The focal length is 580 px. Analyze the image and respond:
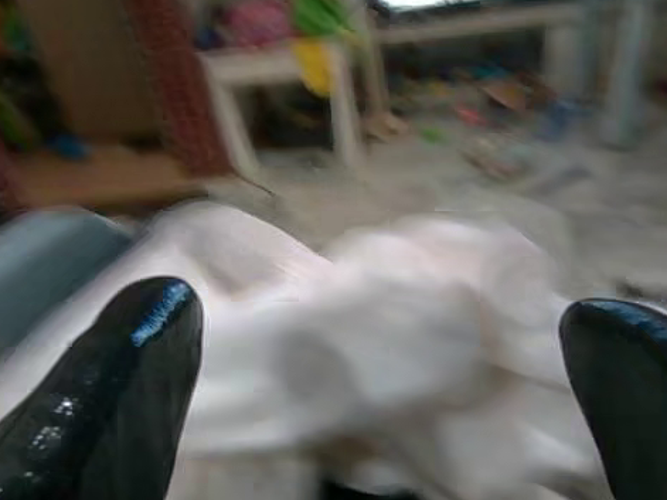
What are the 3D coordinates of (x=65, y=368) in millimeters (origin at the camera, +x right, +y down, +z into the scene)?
(-33, 15, 70)

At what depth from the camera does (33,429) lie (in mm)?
60

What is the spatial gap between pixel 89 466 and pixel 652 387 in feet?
0.230

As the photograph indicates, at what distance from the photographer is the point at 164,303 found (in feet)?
0.292

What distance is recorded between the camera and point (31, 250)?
1.196 feet

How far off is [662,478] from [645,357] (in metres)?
0.016

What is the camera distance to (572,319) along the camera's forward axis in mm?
99

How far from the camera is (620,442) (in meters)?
0.082

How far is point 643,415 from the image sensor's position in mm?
76

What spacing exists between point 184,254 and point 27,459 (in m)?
0.240

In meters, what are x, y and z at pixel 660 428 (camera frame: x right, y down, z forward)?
(0.043, 0.023, 0.072)

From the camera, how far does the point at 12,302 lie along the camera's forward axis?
34.6cm

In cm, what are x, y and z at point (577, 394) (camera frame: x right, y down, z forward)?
(4.3, 2.5, 9.8)

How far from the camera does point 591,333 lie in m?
0.093

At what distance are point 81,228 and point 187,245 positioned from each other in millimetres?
141

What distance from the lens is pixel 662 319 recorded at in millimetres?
83
